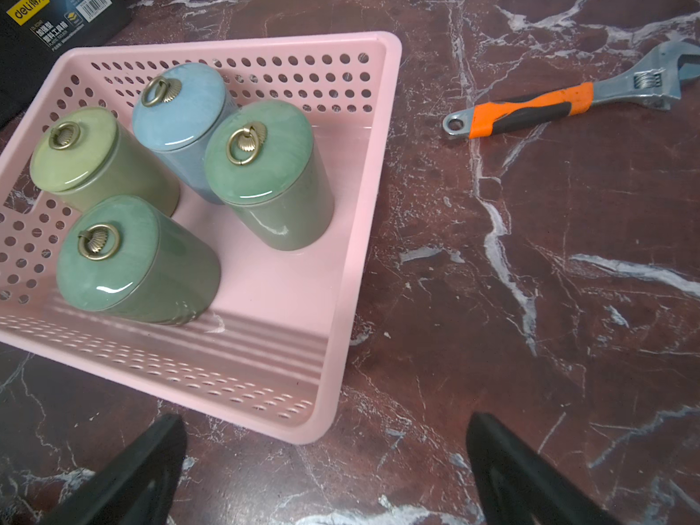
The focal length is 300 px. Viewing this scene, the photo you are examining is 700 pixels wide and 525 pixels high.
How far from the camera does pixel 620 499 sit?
0.630 feet

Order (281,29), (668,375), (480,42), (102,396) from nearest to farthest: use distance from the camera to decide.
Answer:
1. (668,375)
2. (102,396)
3. (480,42)
4. (281,29)

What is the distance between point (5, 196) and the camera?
242mm

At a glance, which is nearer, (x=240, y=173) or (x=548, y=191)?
(x=240, y=173)

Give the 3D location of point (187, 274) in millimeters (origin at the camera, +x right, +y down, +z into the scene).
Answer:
(-127, 9, 222)

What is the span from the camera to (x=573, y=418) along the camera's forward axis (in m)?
0.207

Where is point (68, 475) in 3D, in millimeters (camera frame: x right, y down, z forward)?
(-236, 167, 232)

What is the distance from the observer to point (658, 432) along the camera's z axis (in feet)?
0.656

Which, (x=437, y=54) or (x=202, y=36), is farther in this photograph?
(x=202, y=36)

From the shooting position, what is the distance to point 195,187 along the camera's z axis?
10.43 inches

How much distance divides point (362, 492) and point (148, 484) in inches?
6.75

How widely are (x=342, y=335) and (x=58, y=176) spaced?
0.248 m

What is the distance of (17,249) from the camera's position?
253 mm

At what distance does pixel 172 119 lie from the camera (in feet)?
0.686

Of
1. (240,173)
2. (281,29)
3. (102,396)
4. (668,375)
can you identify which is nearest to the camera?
(240,173)

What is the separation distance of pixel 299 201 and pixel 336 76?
0.384ft

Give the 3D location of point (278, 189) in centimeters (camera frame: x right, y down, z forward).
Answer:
(-4.6, -4.3, 18.6)

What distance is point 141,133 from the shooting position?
215 millimetres

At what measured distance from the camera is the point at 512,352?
22.2 cm

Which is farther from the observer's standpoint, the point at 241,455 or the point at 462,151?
the point at 462,151

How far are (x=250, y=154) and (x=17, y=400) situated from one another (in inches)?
12.62

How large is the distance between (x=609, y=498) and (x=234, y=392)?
0.761ft

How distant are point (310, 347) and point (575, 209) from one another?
229 mm
